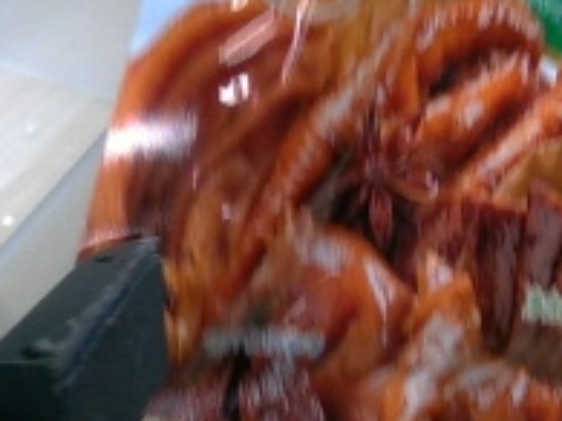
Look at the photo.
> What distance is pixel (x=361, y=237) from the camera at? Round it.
roughly 14 cm
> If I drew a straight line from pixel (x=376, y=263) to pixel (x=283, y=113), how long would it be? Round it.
roughly 4 cm
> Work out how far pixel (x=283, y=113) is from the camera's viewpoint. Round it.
roughly 14 cm
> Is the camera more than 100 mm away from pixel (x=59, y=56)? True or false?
true
